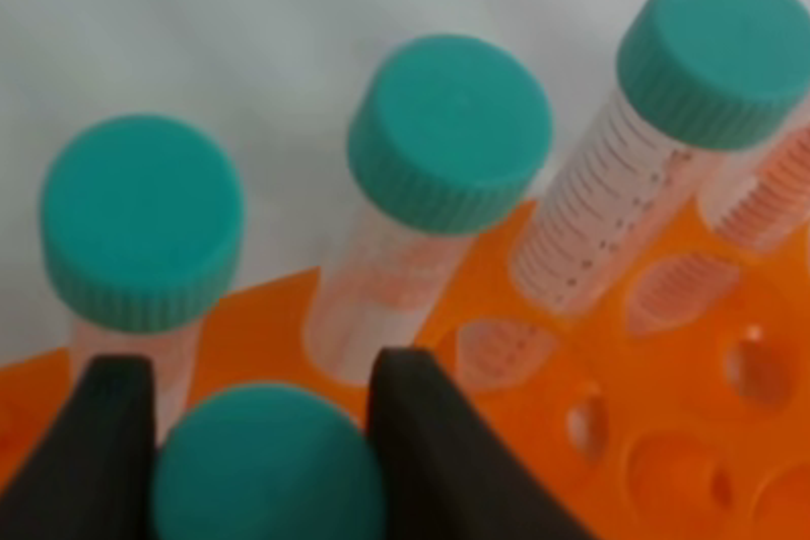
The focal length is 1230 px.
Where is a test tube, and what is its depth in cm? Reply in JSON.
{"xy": [264, 512], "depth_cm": 10.0}
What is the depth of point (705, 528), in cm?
19.1
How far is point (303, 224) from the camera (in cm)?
27.7
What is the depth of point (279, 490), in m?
0.10
